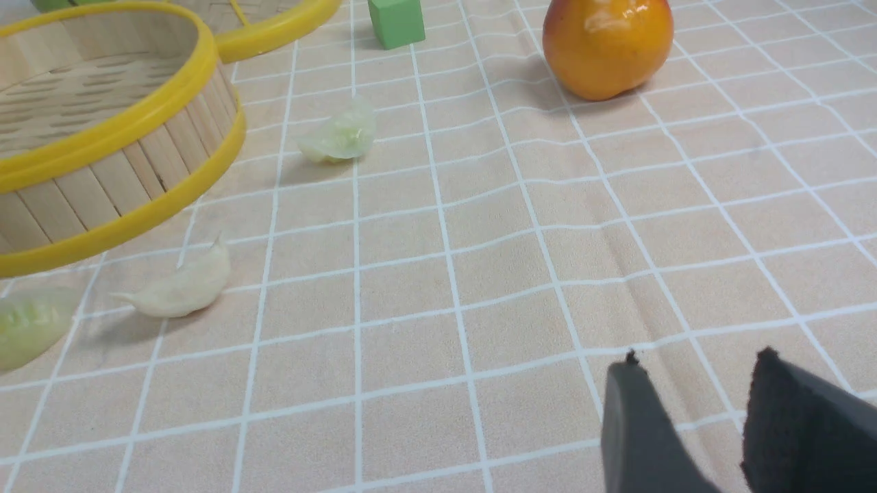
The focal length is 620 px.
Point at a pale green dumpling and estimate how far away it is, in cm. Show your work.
Position in the image: (339, 141)
Opposite edges: (329, 119), (357, 157)
Span in pixels = √((357 - 329)² + (157 - 119)²) = 47 px
Actual span ≈ 3.1 cm
Depth = focal length · actual span / span in pixels = 620 · 3.1 / 47 = 40.9 cm
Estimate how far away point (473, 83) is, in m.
0.445
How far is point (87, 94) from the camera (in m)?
0.435
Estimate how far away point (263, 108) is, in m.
0.456
